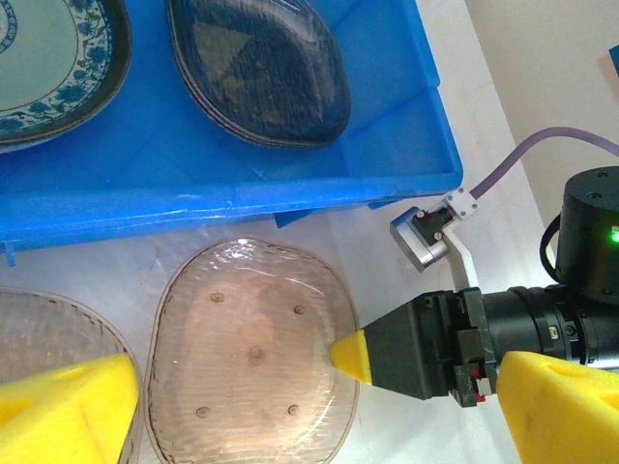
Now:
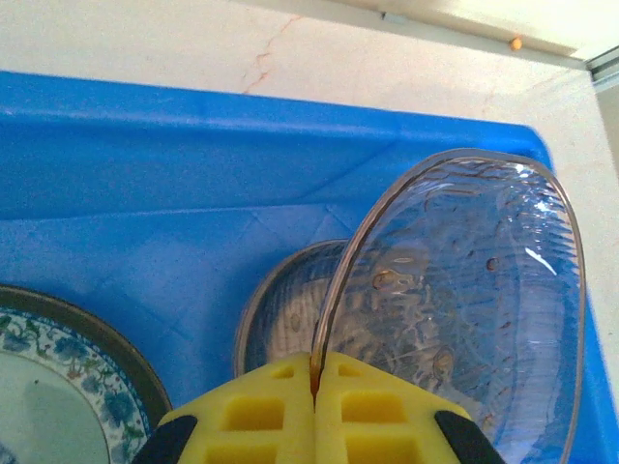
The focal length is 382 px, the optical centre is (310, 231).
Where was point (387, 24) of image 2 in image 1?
out of view
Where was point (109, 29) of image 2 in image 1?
out of view
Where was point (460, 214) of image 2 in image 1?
out of view
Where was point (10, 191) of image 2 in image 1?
out of view
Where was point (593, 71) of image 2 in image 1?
out of view
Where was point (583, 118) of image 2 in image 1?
out of view
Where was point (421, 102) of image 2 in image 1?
out of view
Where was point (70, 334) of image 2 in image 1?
out of view
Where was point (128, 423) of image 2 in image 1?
[89, 7]
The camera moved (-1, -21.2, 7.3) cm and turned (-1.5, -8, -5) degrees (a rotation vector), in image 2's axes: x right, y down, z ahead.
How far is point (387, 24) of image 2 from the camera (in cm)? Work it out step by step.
Match in image 1: out of view, so can't triangulate
Depth ≈ 30.8 cm
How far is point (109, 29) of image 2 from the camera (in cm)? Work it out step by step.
Match in image 1: out of view, so can't triangulate
Depth ≈ 19.3 cm
